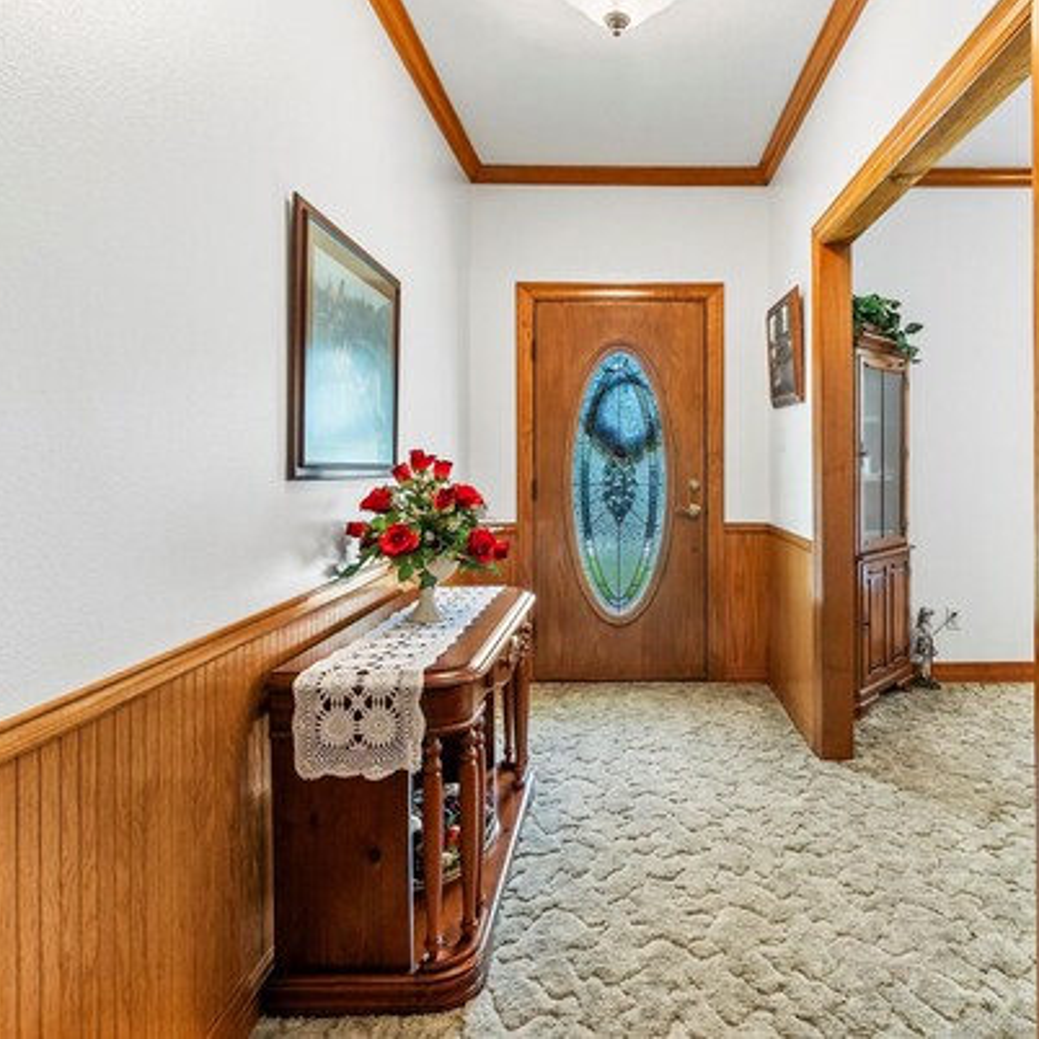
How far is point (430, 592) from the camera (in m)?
2.078
